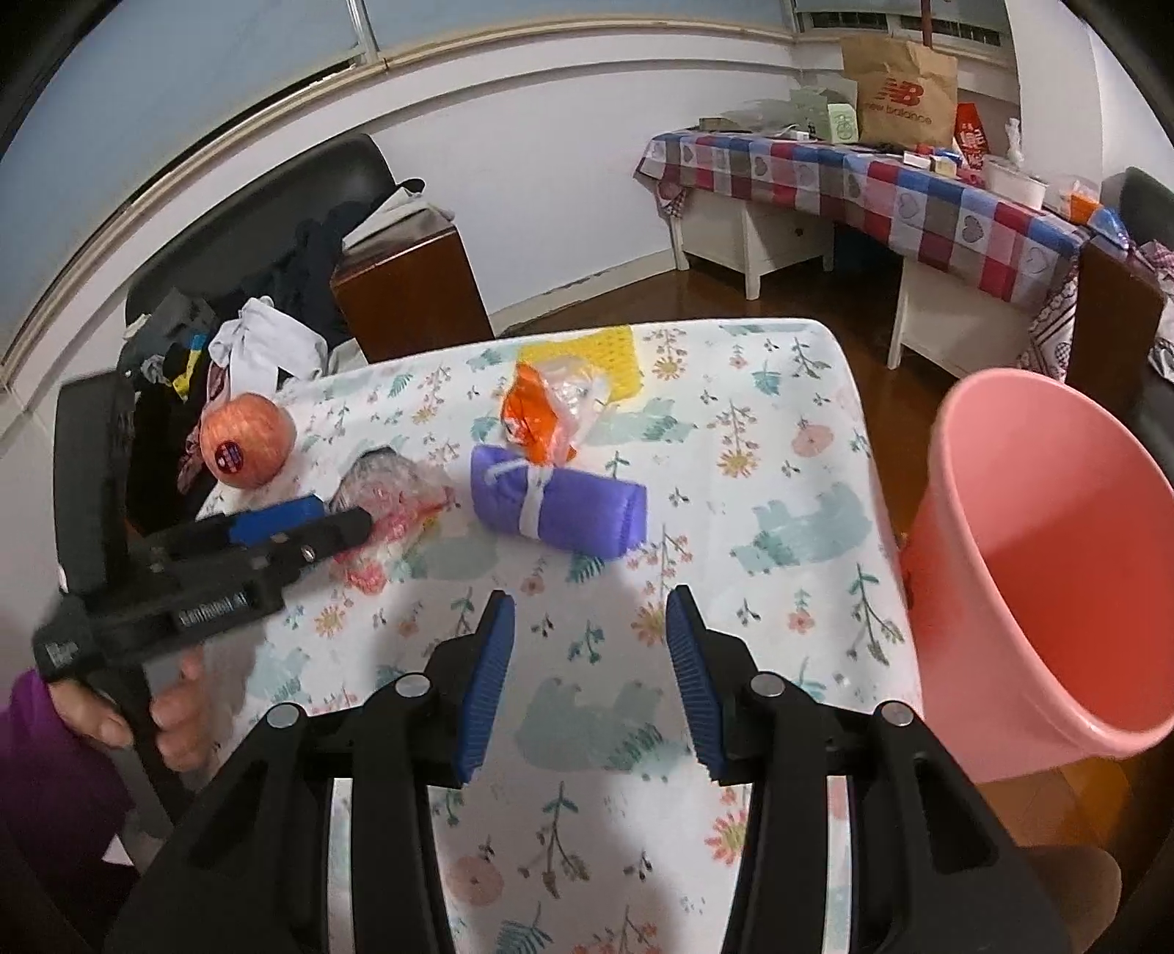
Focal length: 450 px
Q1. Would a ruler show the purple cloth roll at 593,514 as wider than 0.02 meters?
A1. Yep.

